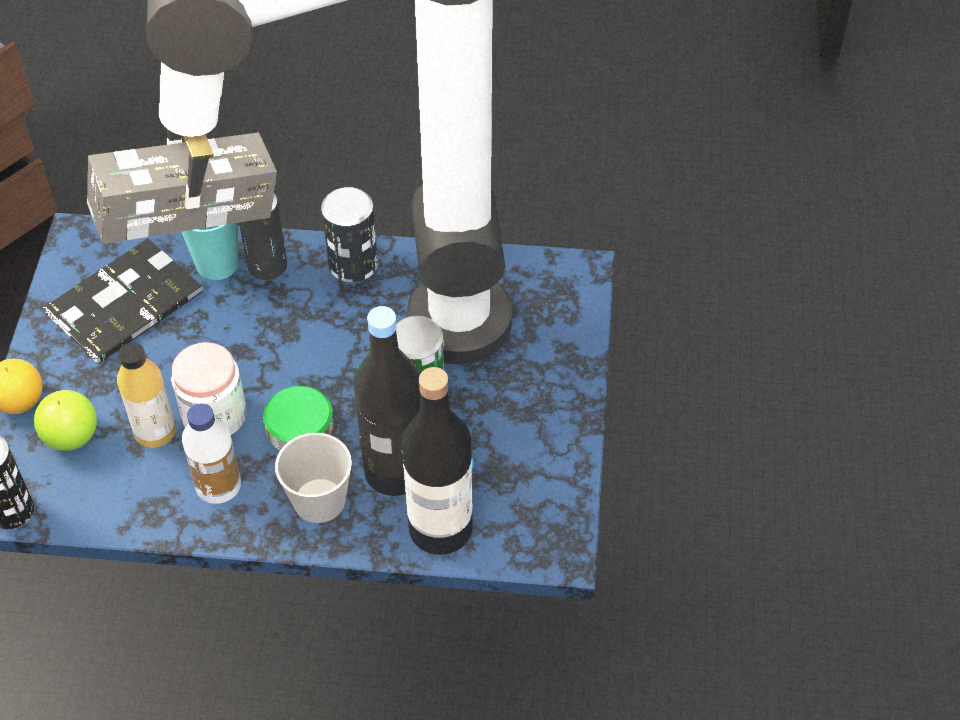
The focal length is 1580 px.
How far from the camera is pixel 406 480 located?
176.7cm

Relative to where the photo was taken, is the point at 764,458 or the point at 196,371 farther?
the point at 764,458

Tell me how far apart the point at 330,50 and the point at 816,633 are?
159.8 centimetres

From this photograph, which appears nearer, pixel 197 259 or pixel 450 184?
pixel 450 184

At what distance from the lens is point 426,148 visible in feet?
5.80

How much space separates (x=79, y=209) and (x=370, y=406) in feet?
4.89

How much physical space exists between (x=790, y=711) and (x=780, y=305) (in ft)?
2.63

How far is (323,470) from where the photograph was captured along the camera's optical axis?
1.90 meters

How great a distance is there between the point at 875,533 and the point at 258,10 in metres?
1.51

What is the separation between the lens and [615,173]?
10.185 ft

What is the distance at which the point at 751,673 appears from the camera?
246.9 cm

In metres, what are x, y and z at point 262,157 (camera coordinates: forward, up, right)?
(1.804, 0.231, -0.249)

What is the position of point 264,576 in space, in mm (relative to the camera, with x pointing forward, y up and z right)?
(2575, -353, -352)

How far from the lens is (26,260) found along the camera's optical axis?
2978 mm

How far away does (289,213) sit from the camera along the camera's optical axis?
3.05 metres

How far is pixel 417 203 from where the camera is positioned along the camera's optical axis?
191.5 centimetres

